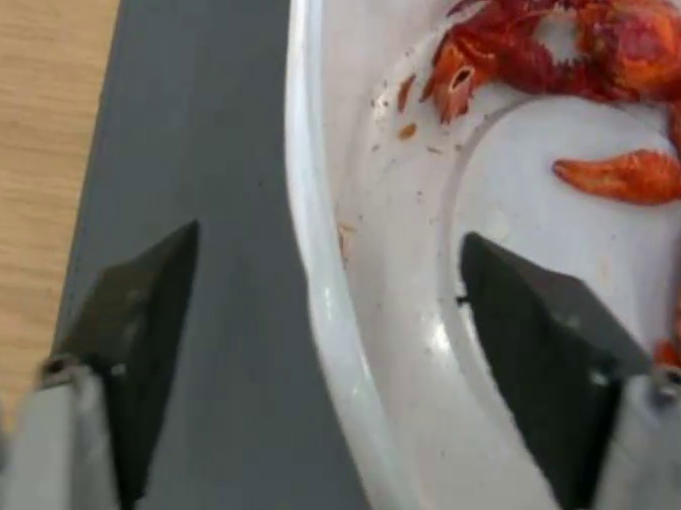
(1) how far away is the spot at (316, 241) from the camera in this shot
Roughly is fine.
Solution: Measured from the camera, the spot at (316, 241) is 9 centimeters away.
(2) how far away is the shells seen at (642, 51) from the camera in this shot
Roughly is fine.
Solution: Measured from the camera, the shells seen at (642, 51) is 19 centimeters away.
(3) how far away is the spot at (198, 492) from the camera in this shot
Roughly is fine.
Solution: Measured from the camera, the spot at (198, 492) is 14 centimeters away.
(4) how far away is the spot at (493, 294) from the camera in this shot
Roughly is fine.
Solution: Measured from the camera, the spot at (493, 294) is 12 centimeters away.
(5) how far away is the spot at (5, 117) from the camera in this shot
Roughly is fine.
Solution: Measured from the camera, the spot at (5, 117) is 17 centimeters away.
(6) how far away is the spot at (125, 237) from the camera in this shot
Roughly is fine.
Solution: Measured from the camera, the spot at (125, 237) is 16 centimeters away.
